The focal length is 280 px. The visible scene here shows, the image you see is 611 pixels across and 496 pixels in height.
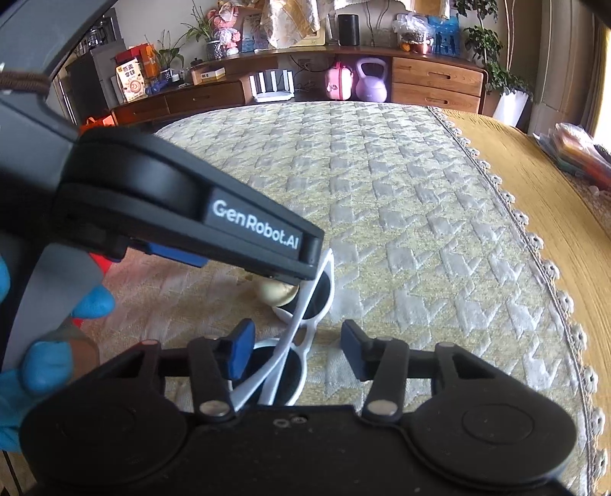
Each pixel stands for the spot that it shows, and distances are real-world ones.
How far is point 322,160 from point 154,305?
9.22 inches

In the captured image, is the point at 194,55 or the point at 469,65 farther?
the point at 194,55

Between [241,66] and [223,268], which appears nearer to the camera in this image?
[223,268]

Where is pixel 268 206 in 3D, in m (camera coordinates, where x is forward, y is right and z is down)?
(0.084, -0.009, -0.016)

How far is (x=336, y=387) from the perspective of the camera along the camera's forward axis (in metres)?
0.146

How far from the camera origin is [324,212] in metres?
0.249

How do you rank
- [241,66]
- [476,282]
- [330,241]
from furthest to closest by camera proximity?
[241,66], [330,241], [476,282]

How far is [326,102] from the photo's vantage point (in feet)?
1.514

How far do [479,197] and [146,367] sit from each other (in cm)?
31.0

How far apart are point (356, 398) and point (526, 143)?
1.655ft

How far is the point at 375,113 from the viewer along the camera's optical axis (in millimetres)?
414

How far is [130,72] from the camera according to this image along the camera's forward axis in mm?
1493

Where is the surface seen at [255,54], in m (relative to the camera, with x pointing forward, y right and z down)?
(1.337, -0.260, -1.205)

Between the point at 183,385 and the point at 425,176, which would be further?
the point at 425,176

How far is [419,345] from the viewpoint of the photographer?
15.7 centimetres

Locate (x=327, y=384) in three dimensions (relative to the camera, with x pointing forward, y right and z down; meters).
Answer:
(0.148, 0.015, 0.069)

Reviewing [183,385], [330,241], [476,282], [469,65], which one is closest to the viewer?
[183,385]

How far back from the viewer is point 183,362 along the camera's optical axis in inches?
3.25

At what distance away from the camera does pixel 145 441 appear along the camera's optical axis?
41 mm

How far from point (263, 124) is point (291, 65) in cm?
149.9

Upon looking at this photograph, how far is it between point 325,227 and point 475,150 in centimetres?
26.7

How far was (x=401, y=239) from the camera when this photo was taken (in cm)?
21.8

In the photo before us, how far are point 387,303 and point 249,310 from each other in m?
0.091
